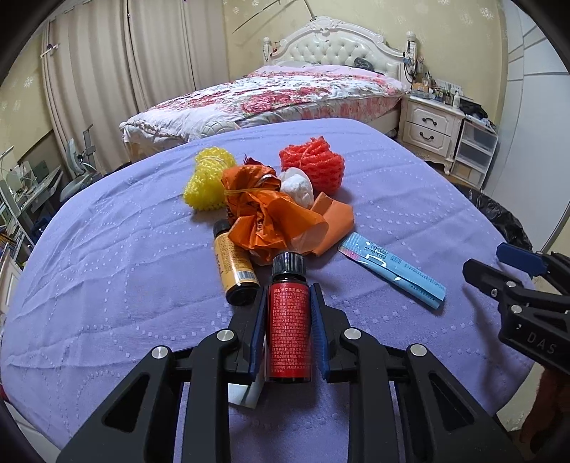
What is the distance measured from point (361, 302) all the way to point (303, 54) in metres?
2.711

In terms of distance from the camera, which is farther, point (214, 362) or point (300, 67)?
point (300, 67)

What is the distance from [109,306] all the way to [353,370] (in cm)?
19.5

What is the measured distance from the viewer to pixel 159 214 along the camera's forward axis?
220 mm

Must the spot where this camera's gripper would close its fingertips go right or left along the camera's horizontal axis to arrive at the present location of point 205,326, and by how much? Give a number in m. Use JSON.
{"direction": "left", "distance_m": 0.054}

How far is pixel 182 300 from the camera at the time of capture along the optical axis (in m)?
0.144

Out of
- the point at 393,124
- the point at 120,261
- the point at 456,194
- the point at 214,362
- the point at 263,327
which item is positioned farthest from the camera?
the point at 393,124

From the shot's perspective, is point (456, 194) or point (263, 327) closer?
point (263, 327)

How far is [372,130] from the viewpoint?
0.358m

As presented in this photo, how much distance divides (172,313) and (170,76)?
298.8cm

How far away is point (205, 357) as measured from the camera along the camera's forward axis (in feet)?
0.203

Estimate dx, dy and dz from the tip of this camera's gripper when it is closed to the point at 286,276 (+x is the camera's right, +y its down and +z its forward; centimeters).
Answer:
(-0.1, -1.5, -1.6)

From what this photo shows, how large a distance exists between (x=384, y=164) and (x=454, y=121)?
1615mm

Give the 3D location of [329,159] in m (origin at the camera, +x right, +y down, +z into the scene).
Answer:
(0.038, -0.073, 0.188)

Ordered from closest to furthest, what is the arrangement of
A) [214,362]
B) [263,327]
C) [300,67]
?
[214,362], [263,327], [300,67]

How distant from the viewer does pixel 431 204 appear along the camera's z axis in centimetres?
19.5

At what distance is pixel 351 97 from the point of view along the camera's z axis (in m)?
0.848

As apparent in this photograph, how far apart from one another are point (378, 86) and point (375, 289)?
1468 mm

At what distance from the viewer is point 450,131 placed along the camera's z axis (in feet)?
3.853

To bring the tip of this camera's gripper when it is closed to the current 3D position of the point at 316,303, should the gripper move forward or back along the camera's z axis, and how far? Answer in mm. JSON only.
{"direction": "back", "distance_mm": 33}

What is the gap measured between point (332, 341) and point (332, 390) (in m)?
0.053

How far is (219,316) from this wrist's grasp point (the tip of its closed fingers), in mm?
48

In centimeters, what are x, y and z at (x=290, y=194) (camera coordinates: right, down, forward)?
(0.2, -3.3, 15.8)

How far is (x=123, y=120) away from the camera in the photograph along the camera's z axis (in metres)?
1.691

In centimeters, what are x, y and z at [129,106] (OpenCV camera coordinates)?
(-181.6, -152.1, 164.7)

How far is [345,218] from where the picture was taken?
170 millimetres

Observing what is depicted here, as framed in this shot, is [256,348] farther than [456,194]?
No
